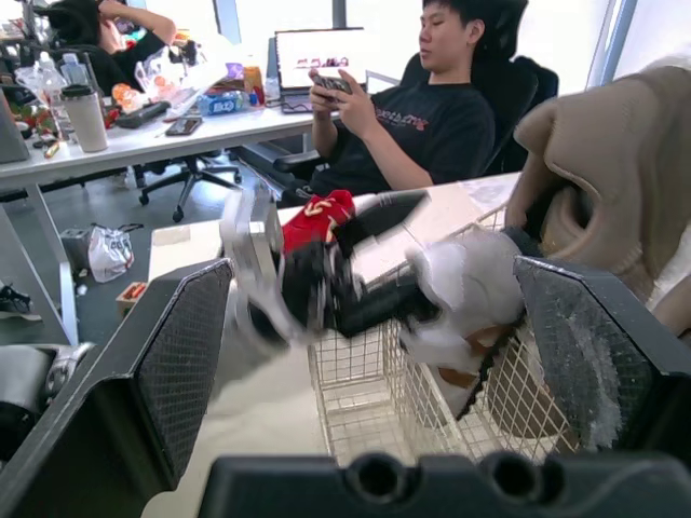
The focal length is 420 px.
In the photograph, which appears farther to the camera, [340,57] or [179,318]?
[340,57]

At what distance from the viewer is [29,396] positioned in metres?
0.31

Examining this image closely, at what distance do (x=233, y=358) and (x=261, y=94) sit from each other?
140.7cm

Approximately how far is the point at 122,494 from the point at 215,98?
155.0cm

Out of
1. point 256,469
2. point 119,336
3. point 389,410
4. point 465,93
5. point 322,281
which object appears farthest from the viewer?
point 465,93

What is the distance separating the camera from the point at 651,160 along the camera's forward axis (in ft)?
0.58

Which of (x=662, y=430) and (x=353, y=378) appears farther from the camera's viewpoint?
(x=353, y=378)

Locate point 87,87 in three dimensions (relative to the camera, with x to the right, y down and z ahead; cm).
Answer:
(-66.5, -43.5, 108.0)

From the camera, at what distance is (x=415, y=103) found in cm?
107.1

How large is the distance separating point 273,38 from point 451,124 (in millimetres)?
866

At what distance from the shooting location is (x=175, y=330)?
0.07 m

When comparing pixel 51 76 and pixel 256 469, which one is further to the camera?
pixel 51 76

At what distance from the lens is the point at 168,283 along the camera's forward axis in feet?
0.26

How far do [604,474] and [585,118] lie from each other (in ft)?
0.59

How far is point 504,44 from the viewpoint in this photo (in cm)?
106.4

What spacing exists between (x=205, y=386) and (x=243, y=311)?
0.584 ft

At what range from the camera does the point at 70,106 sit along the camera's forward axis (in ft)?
3.48

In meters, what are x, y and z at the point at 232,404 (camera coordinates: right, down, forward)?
(-0.107, 0.139, 0.396)

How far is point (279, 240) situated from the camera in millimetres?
247

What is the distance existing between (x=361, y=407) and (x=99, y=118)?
111.9 centimetres

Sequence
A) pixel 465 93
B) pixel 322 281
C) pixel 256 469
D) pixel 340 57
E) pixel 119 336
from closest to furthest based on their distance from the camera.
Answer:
pixel 256 469, pixel 119 336, pixel 322 281, pixel 465 93, pixel 340 57

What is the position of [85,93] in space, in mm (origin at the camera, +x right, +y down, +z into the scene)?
(-662, -416, 1066)

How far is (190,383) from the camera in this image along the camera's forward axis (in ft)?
0.26
